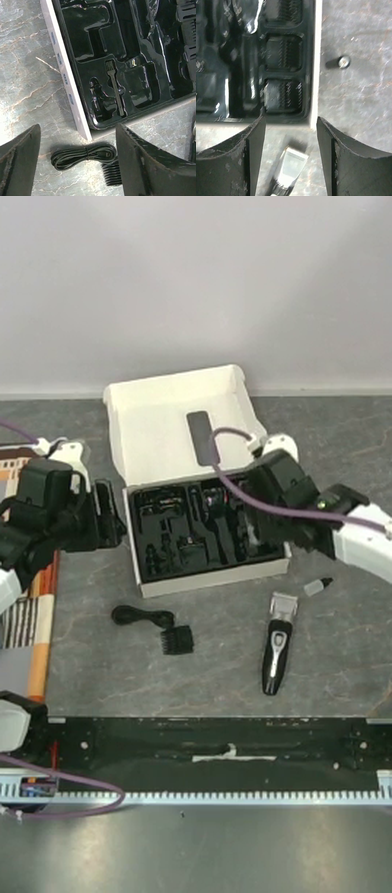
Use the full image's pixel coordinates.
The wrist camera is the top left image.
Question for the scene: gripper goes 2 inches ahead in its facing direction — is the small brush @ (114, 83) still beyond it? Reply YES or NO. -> YES
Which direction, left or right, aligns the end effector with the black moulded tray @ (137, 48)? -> right
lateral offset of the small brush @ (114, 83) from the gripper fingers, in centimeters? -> right: 5.1 centimeters
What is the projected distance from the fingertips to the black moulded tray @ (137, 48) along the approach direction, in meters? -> approximately 0.163 meters
